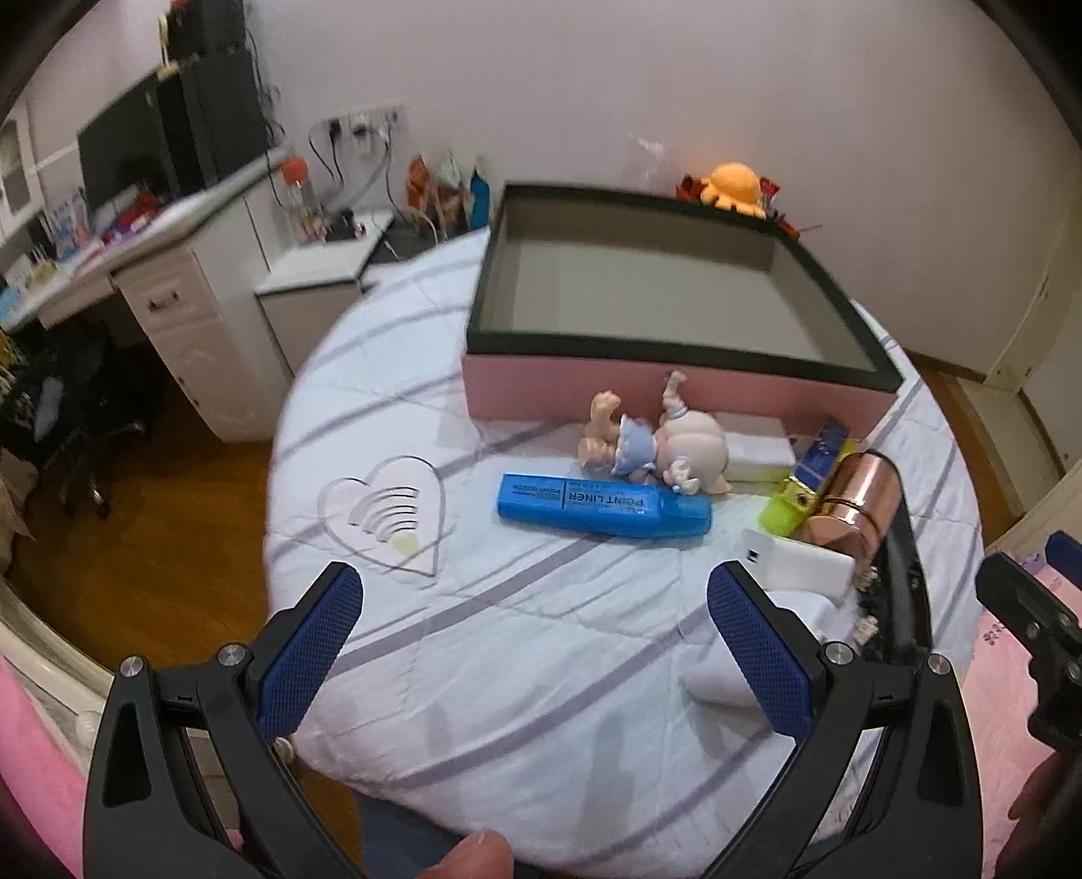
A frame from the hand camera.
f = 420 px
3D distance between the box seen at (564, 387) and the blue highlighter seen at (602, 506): 6.6 cm
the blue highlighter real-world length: 10.3 cm
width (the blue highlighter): 2.7 cm
